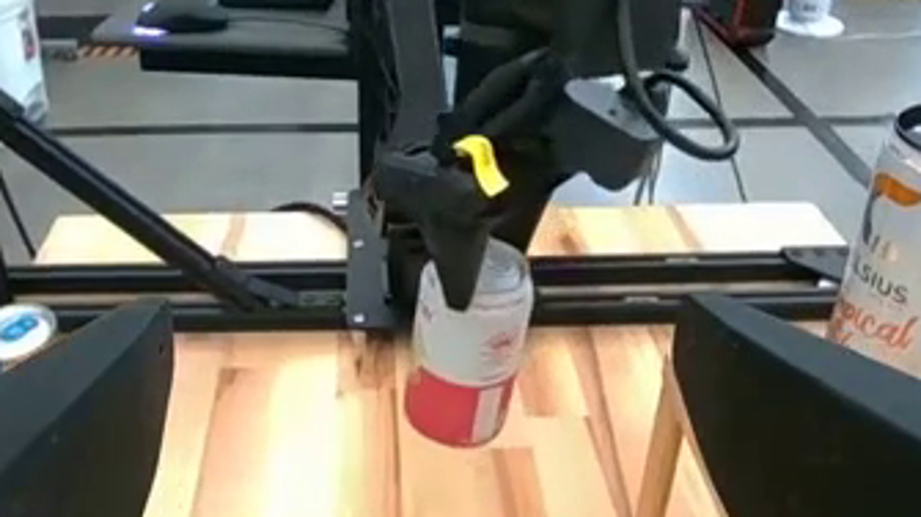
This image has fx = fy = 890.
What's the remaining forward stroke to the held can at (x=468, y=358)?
35 cm or so.
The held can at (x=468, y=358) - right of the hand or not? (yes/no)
yes
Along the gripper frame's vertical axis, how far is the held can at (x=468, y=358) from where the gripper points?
It's 23 cm down in the gripper's frame.
